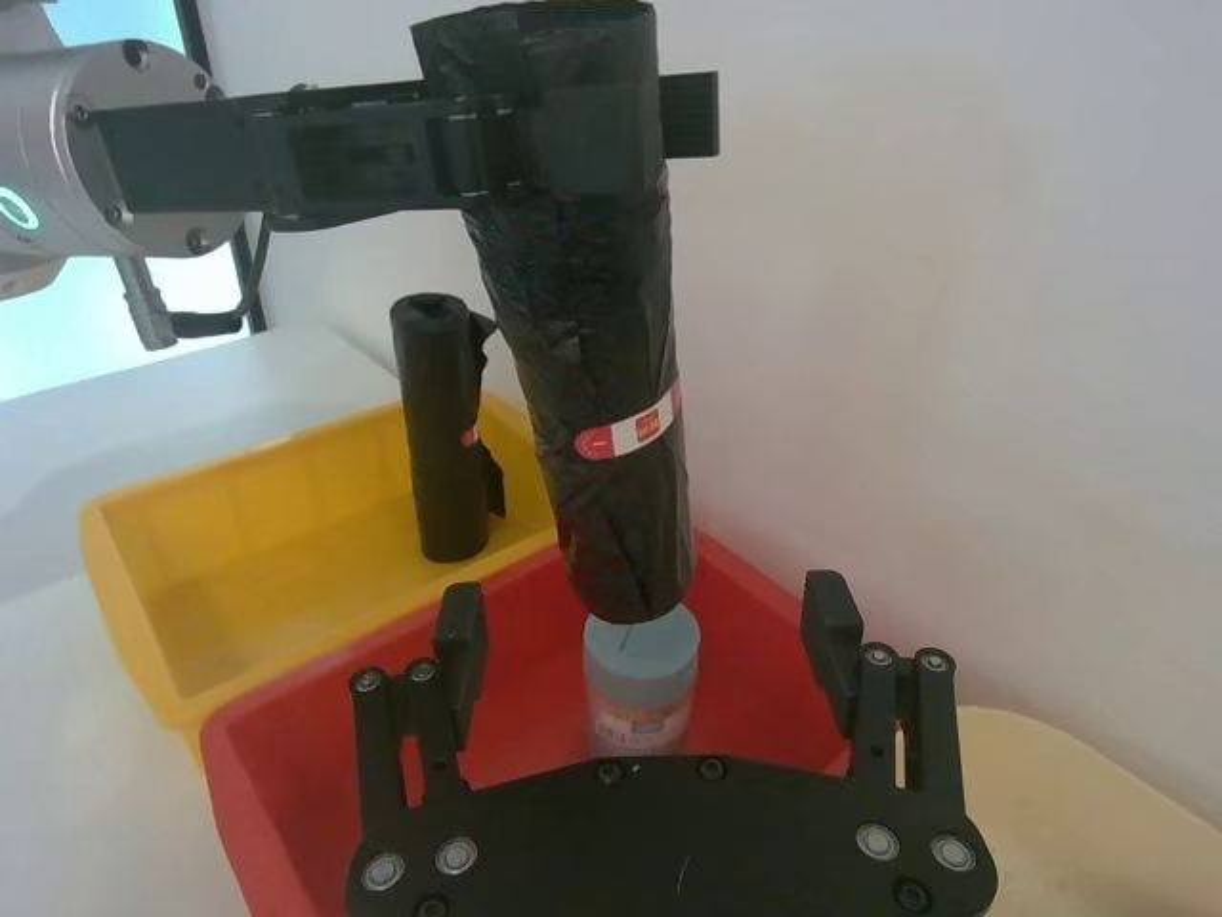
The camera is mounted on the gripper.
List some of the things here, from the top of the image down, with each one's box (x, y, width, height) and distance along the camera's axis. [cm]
- yellow plastic bin: [82, 395, 472, 365]; 43.9 cm
- red plastic bin: [202, 537, 642, 380]; 31.0 cm
- jar with grey lid: [584, 606, 117, 151]; 29.9 cm

